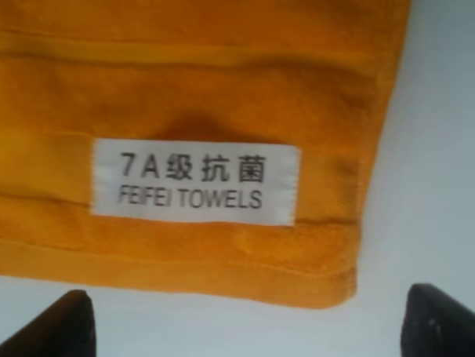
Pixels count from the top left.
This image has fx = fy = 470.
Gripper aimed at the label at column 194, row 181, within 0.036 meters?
yes
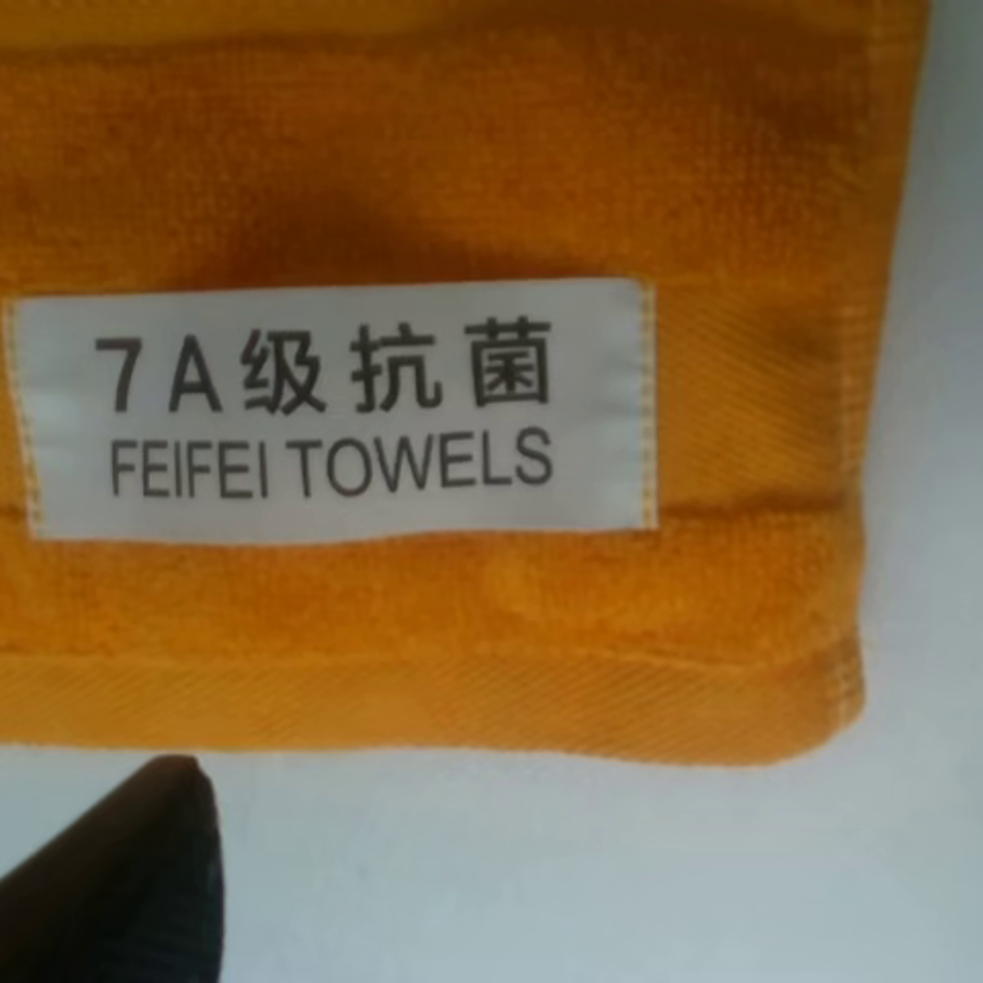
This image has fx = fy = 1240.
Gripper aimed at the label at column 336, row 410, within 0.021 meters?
no
